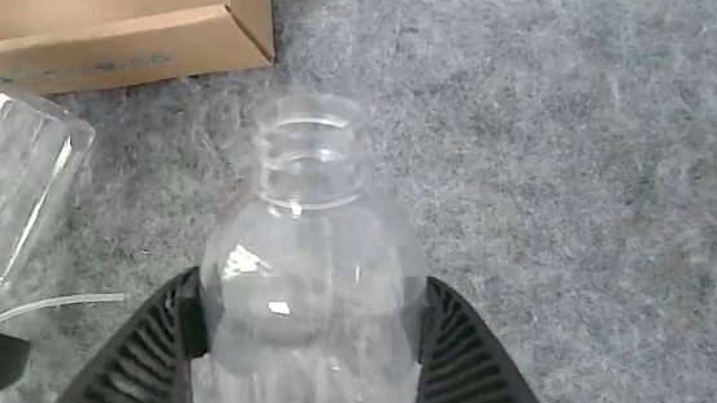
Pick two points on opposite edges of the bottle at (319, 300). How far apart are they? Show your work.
True span ≈ 4.7 cm
Edges: (204, 300), (422, 300)
Span in pixels = 422 - 204 = 218 px
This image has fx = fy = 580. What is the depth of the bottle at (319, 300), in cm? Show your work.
Distance = focal length · true span / span in pixels = 580 · 4.7 / 218 = 12.5 cm
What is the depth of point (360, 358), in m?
0.128
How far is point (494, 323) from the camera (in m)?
0.224
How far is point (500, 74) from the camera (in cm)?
23.6
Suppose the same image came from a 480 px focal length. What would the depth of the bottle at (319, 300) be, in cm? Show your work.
Distance = focal length · true span / span in pixels = 480 · 4.7 / 218 = 10.3 cm
